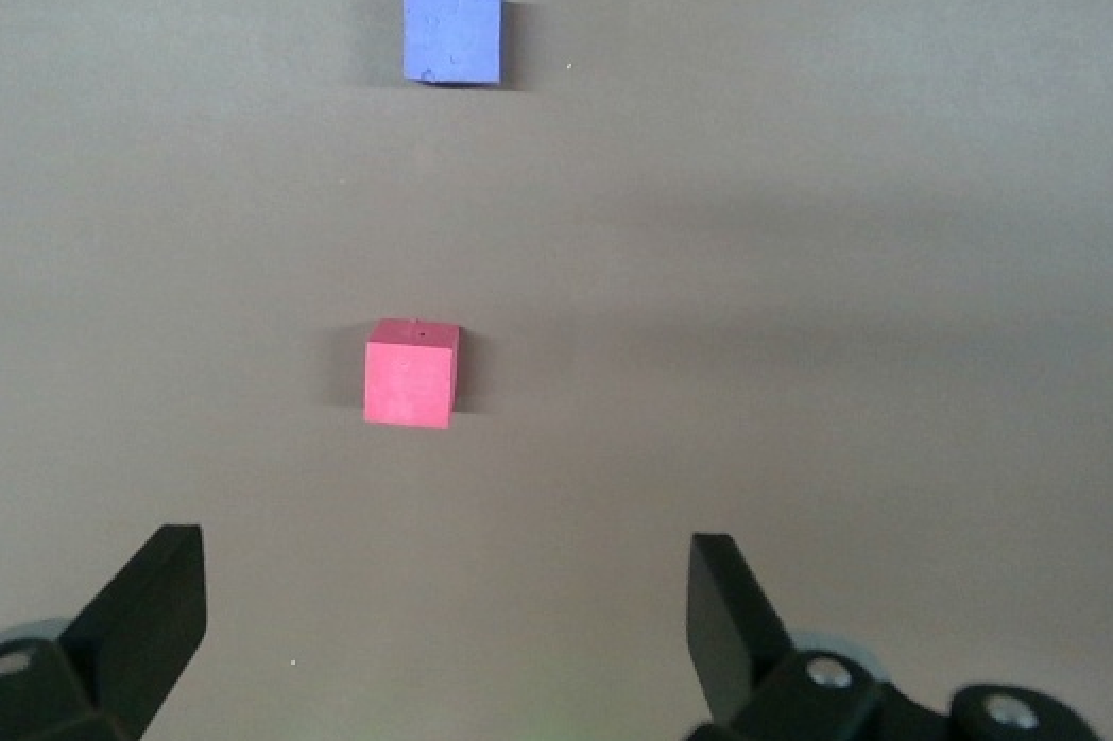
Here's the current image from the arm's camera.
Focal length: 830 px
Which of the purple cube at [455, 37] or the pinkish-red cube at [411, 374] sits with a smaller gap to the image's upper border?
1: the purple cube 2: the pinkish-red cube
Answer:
1
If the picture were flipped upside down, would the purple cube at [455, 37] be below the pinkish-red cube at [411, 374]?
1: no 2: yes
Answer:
2
